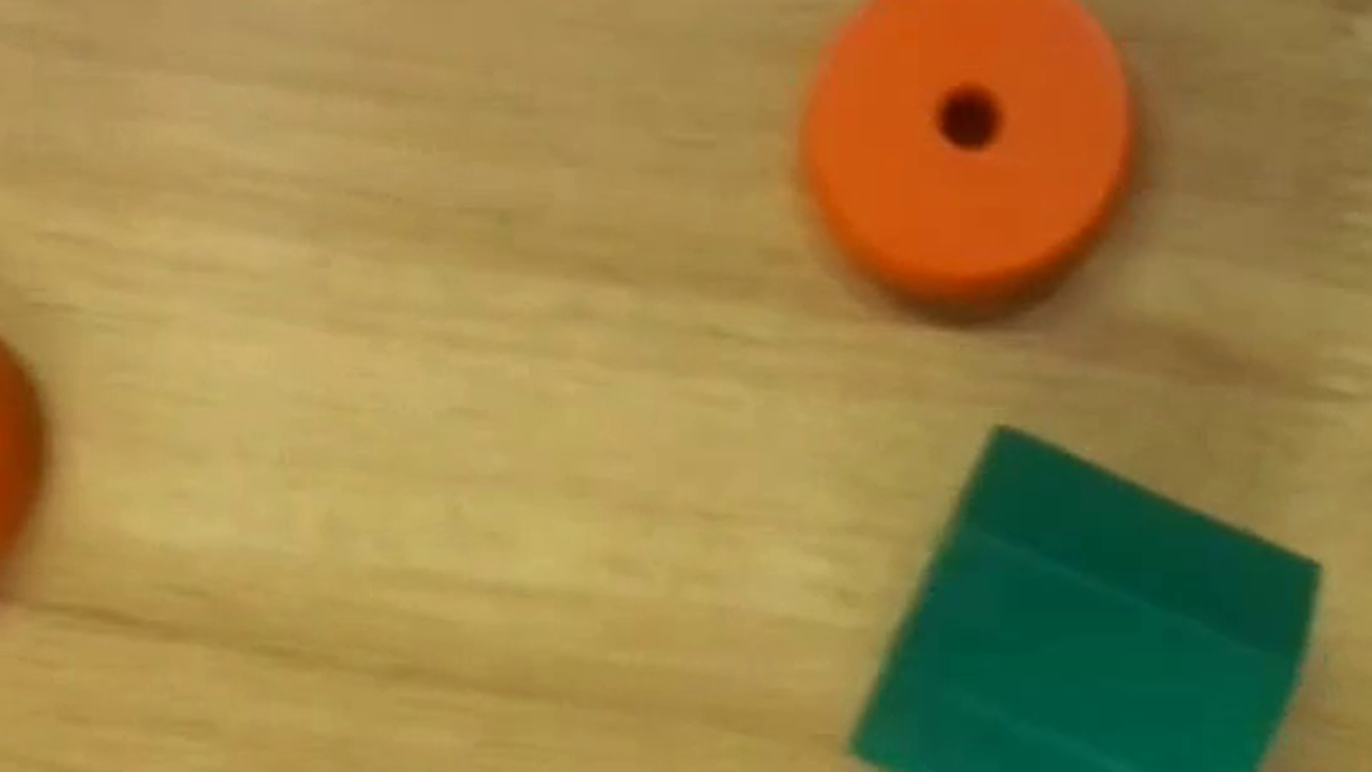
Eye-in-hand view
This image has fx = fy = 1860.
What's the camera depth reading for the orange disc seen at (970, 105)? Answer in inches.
8.2
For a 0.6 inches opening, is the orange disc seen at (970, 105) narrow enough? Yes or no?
No.
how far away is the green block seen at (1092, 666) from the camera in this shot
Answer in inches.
7.3
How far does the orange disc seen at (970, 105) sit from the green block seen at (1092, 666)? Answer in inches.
2.7
